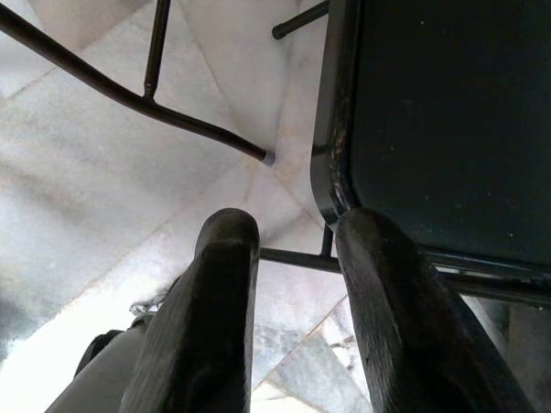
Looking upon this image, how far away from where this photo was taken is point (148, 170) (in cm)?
61.0

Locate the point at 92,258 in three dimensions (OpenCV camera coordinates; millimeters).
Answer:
(-289, 82, 589)

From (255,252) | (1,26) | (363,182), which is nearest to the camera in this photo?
(255,252)

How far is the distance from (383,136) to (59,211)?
53.6cm

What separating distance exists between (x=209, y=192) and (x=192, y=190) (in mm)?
27

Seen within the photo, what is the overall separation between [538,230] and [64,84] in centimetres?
67.9

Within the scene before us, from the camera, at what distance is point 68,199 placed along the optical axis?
592 mm

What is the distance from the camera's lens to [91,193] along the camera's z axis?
1.957ft

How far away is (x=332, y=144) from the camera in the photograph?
258 mm

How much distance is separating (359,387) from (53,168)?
61.7 centimetres

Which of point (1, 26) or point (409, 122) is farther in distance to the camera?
point (1, 26)

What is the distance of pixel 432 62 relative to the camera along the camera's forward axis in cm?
26.6

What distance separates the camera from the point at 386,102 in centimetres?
26.1

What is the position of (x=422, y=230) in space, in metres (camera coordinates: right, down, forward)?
(0.102, 0.016, 0.257)

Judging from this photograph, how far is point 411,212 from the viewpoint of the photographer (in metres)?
0.26

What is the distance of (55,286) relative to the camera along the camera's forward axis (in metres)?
0.58

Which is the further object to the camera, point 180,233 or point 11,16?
point 180,233

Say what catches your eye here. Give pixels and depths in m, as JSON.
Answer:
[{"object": "dark chair seat", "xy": [442, 111], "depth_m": 0.264}, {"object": "pale tiled floor", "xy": [87, 192], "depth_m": 0.596}]
